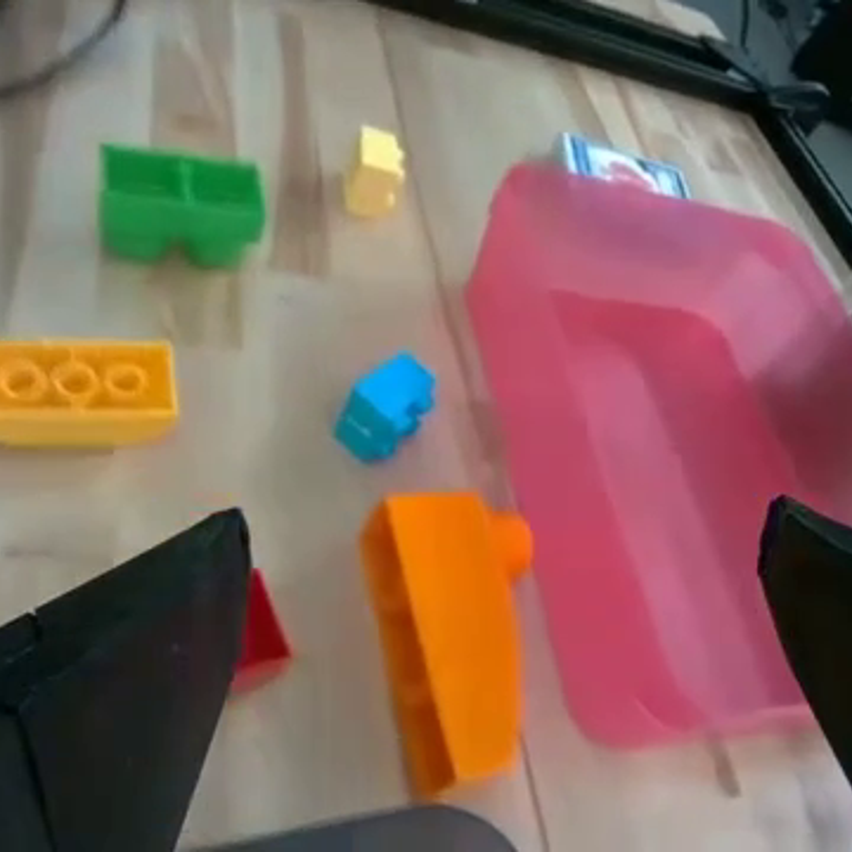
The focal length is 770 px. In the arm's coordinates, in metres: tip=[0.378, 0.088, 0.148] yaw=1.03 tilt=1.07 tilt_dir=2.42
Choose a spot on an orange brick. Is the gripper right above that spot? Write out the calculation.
Orange brick: at (443, 625)
Going straight down, the gripper lands at: (319, 802)
Offset right in the picture ≈ 0.029 m
Offset up in the picture ≈ 0.047 m
Picture right, in the arm's axes = (cos(yaw), sin(yaw)) = (cos(1.03), sin(1.03)) = (0.515, 0.857)
Picture up, in the arm's axes = (-sin(yaw), cos(yaw)) = (-0.857, 0.515)
Move = offset right · picture right + offset up · picture up = 0.029 · (0.515, 0.857) + 0.047 · (-0.857, 0.515) = (-0.025, 0.049) m
Target = tip + move = (0.378, 0.088) + (-0.025, 0.049) = (0.353, 0.137) m
Length of the move = √((-0.025)² + 0.049²) = 0.055 m
Lined up (within 0.02 m)? 0.055 ≥ 0.02, so no
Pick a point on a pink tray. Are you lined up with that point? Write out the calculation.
Pink tray: at (692, 450)
Going straight down, the gripper lands at: (319, 802)
Offset right in the picture ≈ 0.170 m
Offset up in the picture ≈ 0.173 m
Picture right, in the arm's axes = (cos(yaw), sin(yaw)) = (cos(1.03), sin(1.03)) = (0.515, 0.857)
Picture up, in the arm's axes = (-sin(yaw), cos(yaw)) = (-0.857, 0.515)
Move = offset right · picture right + offset up · picture up = 0.170 · (0.515, 0.857) + 0.173 · (-0.857, 0.515) = (-0.061, 0.235) m
Target = tip + move = (0.378, 0.088) + (-0.061, 0.235) = (0.317, 0.323) m
Length of the move = √((-0.061)² + 0.235²) = 0.243 m
Lined up (within 0.02 m)? 0.243 ≥ 0.02, so no
